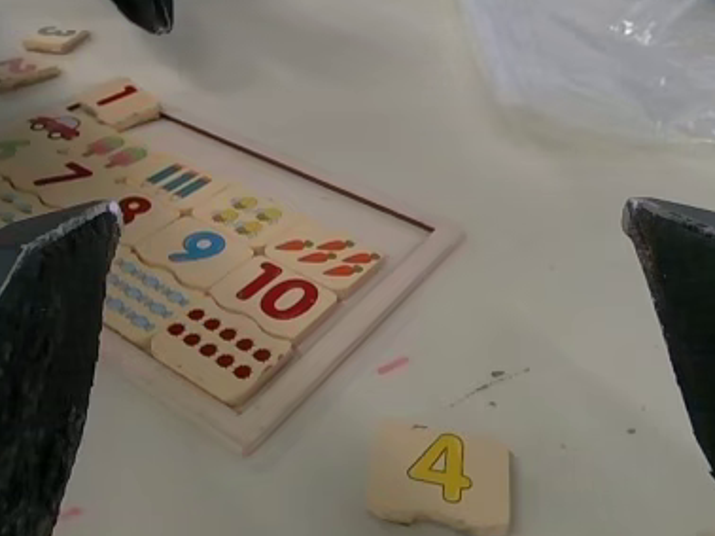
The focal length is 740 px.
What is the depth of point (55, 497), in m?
0.077
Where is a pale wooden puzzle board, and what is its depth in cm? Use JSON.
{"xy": [413, 239], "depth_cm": 27.6}
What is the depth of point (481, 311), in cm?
24.5
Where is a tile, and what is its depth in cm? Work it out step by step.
Location: (439, 476)
Opposite edges: (371, 467), (509, 492)
Size in pixels = √((509 − 371)² + (492 − 467)²) = 140 px
Physical size ≈ 3.4 cm
Depth = focal length × physical size / size in pixels = 740 × 3.4 / 140 = 18.0 cm
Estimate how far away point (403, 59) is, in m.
0.420
